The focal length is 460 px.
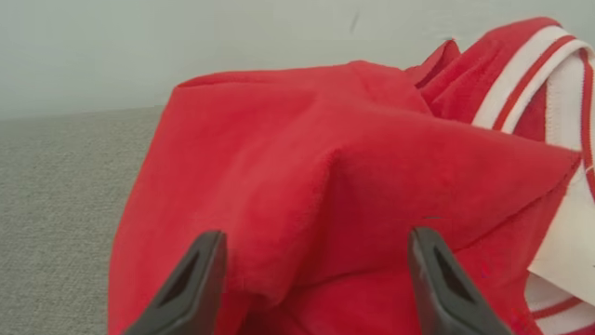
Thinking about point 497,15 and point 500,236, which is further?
point 497,15

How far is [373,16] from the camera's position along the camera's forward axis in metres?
0.422

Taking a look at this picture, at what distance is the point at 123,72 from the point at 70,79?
0.225 feet

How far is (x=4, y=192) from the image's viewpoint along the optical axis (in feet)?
0.940

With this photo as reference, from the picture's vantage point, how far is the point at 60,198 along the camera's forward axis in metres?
0.268

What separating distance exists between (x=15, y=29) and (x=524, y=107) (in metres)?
0.523

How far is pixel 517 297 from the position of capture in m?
0.126

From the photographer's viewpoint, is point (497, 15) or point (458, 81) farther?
point (497, 15)

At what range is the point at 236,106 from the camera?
17.1 centimetres

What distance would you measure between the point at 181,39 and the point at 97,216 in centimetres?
27.3

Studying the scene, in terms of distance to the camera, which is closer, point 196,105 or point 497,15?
point 196,105

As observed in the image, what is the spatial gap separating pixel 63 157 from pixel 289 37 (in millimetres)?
235

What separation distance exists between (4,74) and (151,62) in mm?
186

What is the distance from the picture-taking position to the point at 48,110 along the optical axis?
561 mm

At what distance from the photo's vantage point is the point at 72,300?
0.203 metres

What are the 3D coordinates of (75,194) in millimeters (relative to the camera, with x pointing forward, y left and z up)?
(269, 126, -15)

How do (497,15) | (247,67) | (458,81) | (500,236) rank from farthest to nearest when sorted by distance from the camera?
1. (247,67)
2. (497,15)
3. (458,81)
4. (500,236)

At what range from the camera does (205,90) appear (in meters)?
0.181

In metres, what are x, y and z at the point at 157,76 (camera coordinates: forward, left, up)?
(0.505, 0.148, 0.096)

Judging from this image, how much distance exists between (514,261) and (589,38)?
362 mm

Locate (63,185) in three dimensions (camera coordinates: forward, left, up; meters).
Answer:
(0.280, 0.138, -0.011)

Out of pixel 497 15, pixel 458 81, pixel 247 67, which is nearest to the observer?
pixel 458 81

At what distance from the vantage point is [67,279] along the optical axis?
214 millimetres
